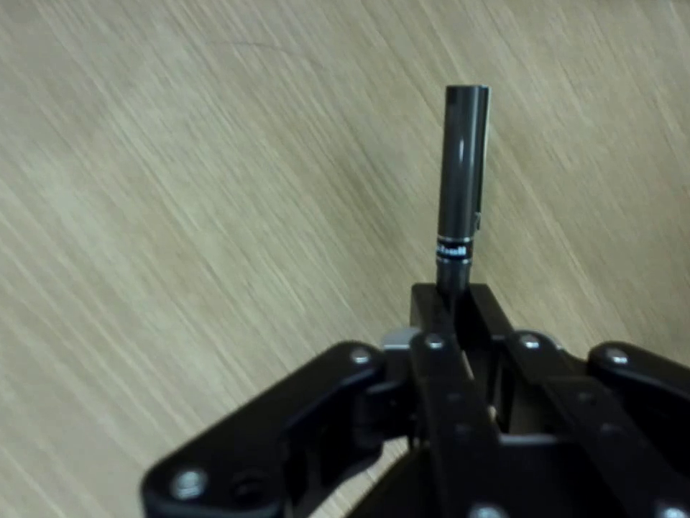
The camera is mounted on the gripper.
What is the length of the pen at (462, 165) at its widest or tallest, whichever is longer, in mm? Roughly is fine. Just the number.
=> 63
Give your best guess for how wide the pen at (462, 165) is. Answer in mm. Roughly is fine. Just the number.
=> 12
